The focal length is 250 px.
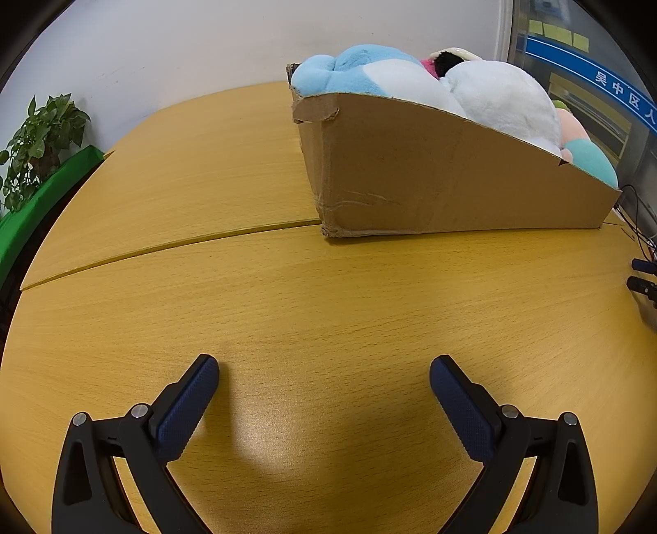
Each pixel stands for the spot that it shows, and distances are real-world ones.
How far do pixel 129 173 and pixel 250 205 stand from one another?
23.9 cm

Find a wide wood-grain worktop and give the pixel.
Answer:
(205, 172)

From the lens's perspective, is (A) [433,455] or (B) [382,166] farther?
(B) [382,166]

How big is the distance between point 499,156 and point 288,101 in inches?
17.27

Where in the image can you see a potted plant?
(37,143)

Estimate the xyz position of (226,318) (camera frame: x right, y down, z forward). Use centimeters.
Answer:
(-5.2, 1.8, 12.4)

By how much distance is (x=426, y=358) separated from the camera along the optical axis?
0.366ft

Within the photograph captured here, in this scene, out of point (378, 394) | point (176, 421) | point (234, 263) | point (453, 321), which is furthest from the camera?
point (234, 263)

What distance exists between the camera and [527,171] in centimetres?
11.1

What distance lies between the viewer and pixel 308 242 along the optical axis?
0.156m

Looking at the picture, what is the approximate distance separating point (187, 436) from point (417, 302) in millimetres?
125

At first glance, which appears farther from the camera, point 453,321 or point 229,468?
point 453,321

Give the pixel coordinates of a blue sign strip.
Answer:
(591,70)

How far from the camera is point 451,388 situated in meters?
0.084

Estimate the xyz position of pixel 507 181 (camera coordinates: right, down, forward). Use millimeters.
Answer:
(114, -64, 119)

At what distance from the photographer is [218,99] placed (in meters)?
0.486

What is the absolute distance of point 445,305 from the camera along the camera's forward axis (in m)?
0.129

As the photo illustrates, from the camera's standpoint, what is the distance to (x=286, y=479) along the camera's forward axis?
80 mm

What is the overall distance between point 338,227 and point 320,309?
0.162 ft

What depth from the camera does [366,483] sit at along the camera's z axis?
7.8 centimetres
